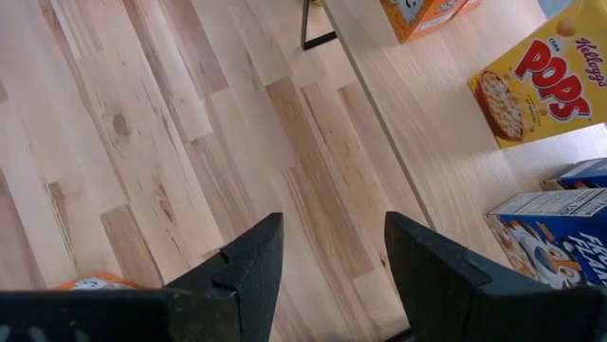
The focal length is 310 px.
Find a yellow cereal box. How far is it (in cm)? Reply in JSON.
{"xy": [541, 88], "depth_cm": 21.9}
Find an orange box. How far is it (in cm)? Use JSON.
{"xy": [415, 15], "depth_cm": 25.0}
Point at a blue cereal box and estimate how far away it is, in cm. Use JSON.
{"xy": [548, 224], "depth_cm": 20.6}
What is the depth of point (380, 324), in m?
0.401
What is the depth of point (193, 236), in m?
0.399
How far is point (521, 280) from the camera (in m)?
0.060
